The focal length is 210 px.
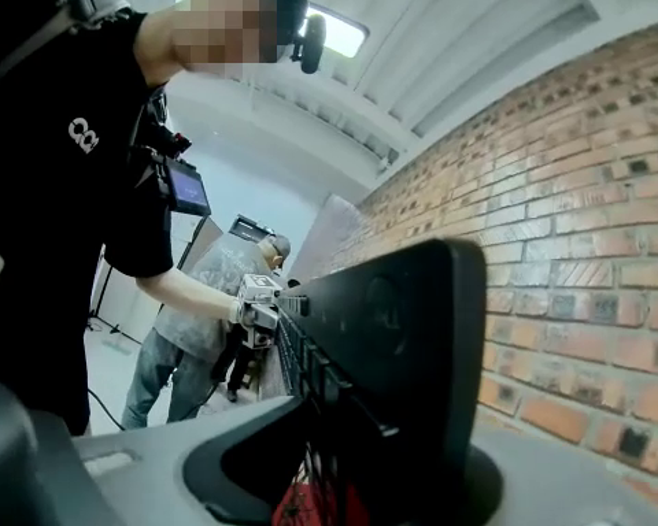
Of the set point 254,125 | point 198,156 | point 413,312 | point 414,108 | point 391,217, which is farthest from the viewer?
point 198,156

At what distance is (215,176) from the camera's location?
455.7 cm

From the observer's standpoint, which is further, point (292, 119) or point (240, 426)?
point (292, 119)

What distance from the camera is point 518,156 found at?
0.468 metres

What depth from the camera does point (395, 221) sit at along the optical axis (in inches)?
43.22

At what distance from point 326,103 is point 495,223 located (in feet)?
5.460

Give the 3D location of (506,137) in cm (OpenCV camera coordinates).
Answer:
(61.2, -47.8, 55.1)

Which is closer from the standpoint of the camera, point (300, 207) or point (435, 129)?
point (435, 129)

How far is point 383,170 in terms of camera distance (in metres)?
1.864

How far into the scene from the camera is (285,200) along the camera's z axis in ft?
16.414

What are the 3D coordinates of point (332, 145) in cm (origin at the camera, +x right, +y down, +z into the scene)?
(1.9, -111.4, 188.7)

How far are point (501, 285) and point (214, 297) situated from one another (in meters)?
0.661

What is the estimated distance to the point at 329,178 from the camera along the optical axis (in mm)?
2061

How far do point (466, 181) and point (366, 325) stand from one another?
2.757 feet

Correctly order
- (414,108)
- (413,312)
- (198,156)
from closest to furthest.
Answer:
(413,312) → (414,108) → (198,156)

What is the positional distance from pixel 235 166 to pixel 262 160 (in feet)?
2.170

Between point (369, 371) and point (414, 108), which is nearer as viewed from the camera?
point (369, 371)

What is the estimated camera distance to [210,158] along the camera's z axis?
175.80 inches

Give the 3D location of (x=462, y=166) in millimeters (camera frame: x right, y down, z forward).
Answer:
(534, -415, 735)

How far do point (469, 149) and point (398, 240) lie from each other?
0.517 meters

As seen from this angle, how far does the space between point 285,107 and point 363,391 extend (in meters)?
2.363

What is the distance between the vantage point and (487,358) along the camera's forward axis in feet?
1.043

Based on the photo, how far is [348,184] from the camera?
2009 mm
